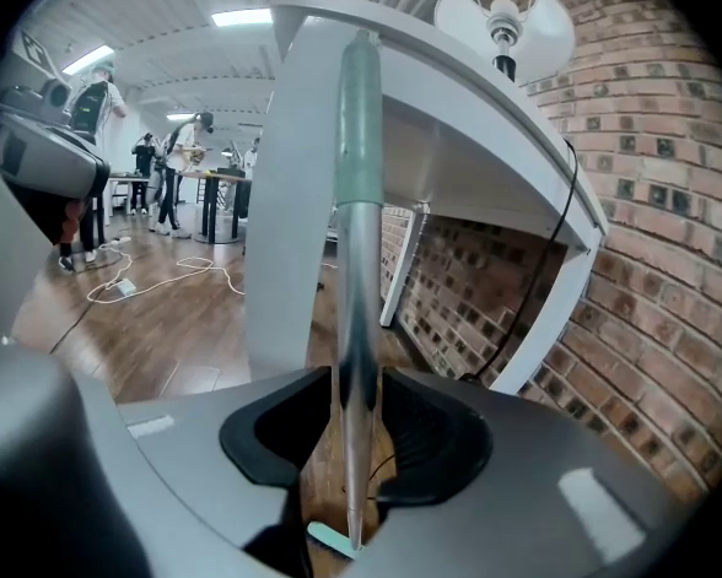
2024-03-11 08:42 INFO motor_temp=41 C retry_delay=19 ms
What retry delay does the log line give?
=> 19 ms
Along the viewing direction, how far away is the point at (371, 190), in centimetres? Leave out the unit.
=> 8.2
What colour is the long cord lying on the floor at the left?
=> White
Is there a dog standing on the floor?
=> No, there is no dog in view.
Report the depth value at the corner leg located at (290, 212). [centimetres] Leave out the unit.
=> 9.9
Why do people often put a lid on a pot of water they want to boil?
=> A lid keeps the heat in, so the water boils faster.
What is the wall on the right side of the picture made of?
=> Bricks
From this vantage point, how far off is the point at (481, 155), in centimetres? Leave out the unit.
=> 12.1
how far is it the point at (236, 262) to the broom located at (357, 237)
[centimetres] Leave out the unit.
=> 174.1
